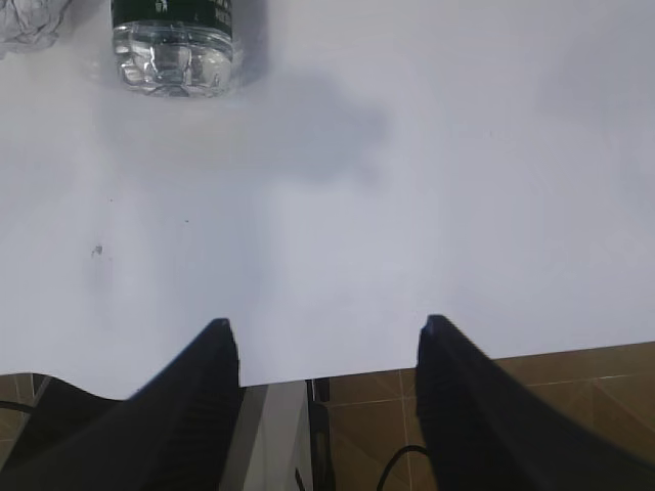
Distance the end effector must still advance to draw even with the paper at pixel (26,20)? About 0.189 meters.
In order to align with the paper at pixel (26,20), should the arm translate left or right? The answer is left.
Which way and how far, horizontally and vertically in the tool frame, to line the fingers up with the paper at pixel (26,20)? The gripper should go 0.152 meters to the left and 0.062 meters up.
